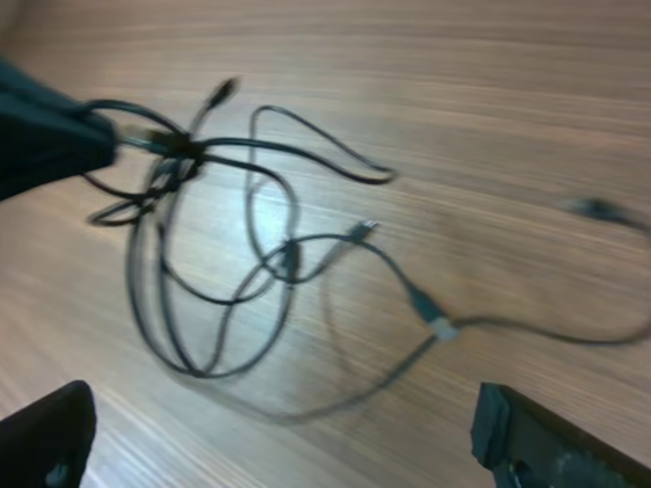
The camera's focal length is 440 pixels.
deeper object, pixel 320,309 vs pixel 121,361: pixel 121,361
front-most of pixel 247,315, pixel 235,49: pixel 247,315
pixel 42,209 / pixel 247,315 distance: 0.359 m
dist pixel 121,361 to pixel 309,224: 0.245 m
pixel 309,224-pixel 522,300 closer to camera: pixel 522,300
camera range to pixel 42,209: 0.554 m
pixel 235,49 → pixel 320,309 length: 0.320 m
